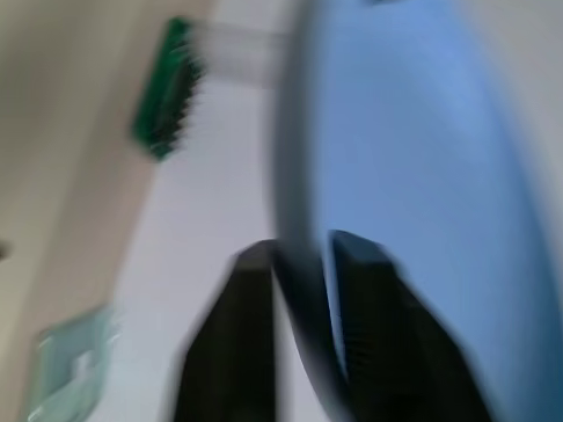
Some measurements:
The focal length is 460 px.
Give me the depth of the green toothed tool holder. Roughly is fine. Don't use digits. fifty-three centimetres
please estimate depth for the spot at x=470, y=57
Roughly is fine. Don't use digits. twenty centimetres
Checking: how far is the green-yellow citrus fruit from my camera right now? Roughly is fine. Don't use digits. green-yellow citrus fruit not visible
